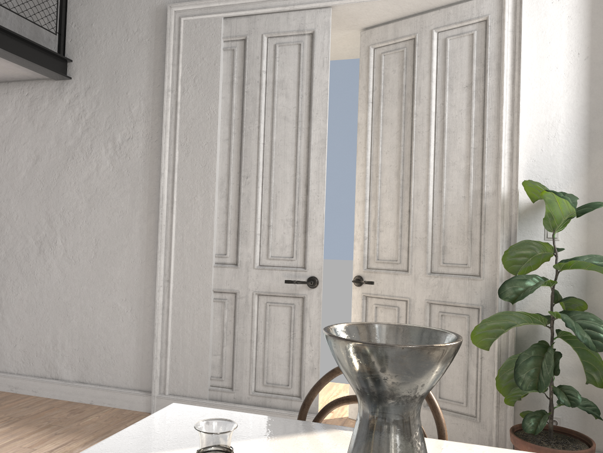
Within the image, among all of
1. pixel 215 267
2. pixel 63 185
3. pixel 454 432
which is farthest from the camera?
pixel 63 185

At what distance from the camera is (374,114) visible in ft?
12.3

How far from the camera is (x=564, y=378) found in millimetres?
2973

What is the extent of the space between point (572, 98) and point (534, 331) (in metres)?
1.36

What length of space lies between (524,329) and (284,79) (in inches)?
86.9

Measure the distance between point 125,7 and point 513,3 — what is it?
2734 mm

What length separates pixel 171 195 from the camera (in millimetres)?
3750

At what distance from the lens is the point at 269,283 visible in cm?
354

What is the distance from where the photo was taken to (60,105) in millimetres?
4075

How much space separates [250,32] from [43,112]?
1807mm

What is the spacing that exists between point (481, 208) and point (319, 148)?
110 cm

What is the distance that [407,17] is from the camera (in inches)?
142

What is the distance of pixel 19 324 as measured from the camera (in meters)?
4.12

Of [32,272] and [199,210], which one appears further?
[32,272]

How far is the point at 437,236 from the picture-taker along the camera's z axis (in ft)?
11.1

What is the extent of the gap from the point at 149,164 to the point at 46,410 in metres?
1.89

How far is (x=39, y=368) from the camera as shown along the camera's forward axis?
405cm

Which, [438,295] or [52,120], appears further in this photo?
[52,120]

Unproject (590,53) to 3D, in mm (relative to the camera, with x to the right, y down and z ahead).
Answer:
(1654, -1015, 2989)

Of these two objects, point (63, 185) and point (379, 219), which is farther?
point (63, 185)

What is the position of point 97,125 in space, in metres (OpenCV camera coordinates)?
(-1.55, -0.80, 3.97)

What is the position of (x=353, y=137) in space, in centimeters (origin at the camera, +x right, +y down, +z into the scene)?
(436, -779, 4366)

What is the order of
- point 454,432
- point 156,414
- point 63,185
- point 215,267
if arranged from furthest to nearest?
point 63,185, point 215,267, point 454,432, point 156,414
